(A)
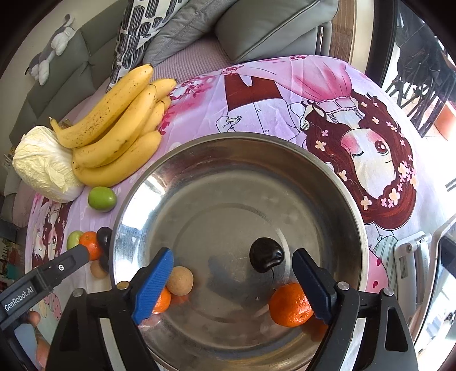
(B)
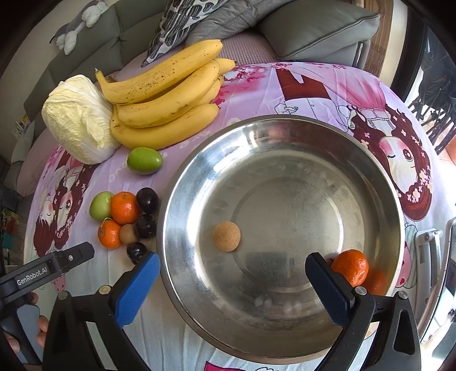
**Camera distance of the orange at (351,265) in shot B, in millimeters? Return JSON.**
{"estimate_mm": 111}

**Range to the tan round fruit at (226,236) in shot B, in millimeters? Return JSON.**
{"estimate_mm": 147}

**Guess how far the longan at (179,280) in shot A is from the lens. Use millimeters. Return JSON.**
{"estimate_mm": 137}

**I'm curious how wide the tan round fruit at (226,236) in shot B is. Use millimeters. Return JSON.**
{"estimate_mm": 26}

